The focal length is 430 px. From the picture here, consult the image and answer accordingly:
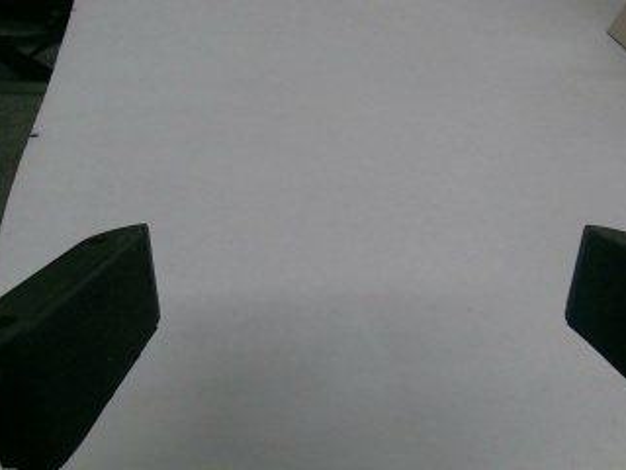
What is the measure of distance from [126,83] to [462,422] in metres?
0.245

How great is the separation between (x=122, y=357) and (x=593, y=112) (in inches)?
13.94

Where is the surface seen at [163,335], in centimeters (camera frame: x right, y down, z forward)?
(-5.7, 3.8, 16.4)

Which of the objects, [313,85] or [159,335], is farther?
[313,85]

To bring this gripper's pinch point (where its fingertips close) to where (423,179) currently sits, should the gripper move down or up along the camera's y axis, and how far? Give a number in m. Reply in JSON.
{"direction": "up", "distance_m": 0.033}

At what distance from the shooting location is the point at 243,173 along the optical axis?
0.220 m

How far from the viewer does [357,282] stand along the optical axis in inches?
7.49

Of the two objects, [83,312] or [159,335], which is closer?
[83,312]

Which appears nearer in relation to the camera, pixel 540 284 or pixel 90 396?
pixel 90 396

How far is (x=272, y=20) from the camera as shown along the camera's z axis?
0.315 metres

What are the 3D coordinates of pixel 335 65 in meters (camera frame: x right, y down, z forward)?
(0.016, -0.117, 0.292)

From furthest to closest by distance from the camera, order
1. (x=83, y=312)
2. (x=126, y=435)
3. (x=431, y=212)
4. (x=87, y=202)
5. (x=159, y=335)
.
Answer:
(x=431, y=212), (x=87, y=202), (x=159, y=335), (x=126, y=435), (x=83, y=312)

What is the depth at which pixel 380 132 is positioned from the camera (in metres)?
0.256

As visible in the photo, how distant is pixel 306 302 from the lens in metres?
0.181

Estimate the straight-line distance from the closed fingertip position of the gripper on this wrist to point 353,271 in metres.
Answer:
0.084

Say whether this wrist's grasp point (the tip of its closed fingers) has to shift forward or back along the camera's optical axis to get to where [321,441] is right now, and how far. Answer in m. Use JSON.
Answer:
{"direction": "forward", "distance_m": 0.038}

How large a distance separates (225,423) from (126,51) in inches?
9.05

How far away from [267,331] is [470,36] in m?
0.312

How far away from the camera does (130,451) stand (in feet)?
0.459

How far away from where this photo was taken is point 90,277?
7.3 centimetres

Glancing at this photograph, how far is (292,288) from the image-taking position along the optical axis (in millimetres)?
184

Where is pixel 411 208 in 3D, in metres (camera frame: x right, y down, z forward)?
(0.052, -0.014, 0.222)

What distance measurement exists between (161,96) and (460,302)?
0.645 ft

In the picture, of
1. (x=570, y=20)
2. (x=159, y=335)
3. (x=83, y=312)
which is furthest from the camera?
(x=570, y=20)

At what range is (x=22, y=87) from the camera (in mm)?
1164

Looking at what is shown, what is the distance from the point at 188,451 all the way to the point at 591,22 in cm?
50.6

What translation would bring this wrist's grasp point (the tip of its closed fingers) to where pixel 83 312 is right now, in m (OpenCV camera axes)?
(-0.053, 0.011, -0.040)
